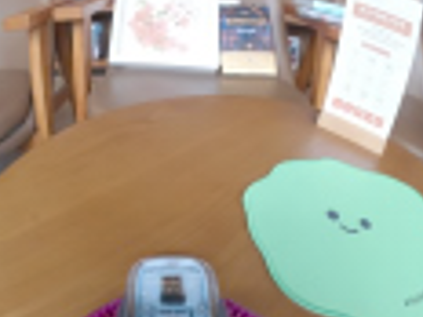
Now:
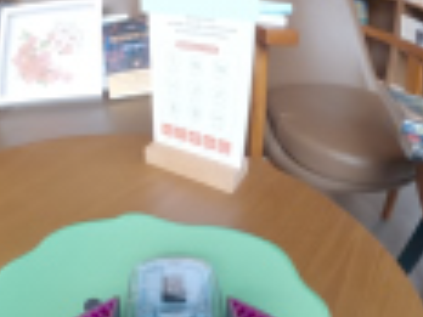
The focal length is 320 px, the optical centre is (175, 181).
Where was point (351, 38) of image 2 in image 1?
[419, 55]
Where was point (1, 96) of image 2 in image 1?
[117, 55]
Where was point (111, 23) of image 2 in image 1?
[225, 6]
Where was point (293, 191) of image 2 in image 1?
[413, 161]
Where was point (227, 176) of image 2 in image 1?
[378, 143]
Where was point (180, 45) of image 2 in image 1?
[363, 45]
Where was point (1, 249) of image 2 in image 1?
[234, 172]
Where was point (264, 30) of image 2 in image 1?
hidden
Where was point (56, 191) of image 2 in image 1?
[257, 135]
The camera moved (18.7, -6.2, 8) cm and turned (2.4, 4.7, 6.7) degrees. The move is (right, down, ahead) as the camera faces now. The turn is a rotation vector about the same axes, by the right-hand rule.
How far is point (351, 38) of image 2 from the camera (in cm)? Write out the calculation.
Same point in image 1: (419, 55)
Lens distortion: too large to triangulate
Estimated depth ≈ 88.1 cm
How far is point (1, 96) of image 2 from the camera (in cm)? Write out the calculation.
Same point in image 1: (117, 55)
Lens distortion: too large to triangulate
Estimated depth ≈ 71.0 cm
